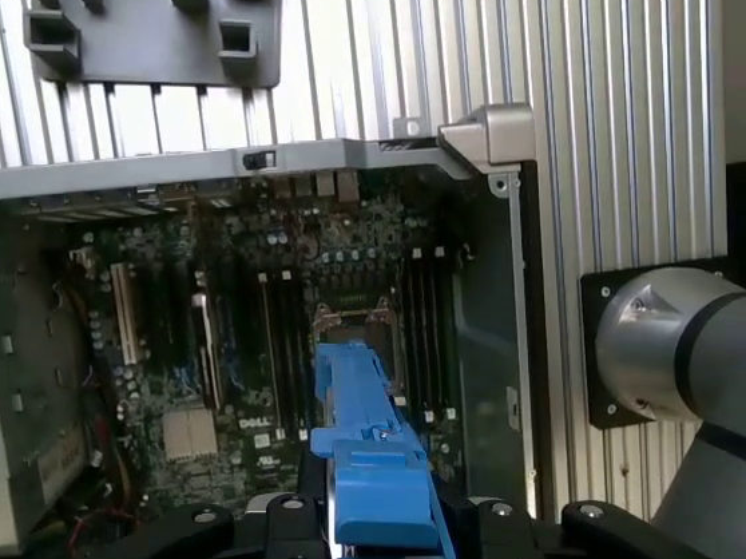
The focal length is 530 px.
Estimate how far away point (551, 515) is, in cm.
35.6
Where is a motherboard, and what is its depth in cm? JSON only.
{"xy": [377, 268], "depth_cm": 47.7}
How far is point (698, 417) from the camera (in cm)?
44.8
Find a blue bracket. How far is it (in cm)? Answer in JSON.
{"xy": [387, 500], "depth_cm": 11.4}
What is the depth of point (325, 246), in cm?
46.9
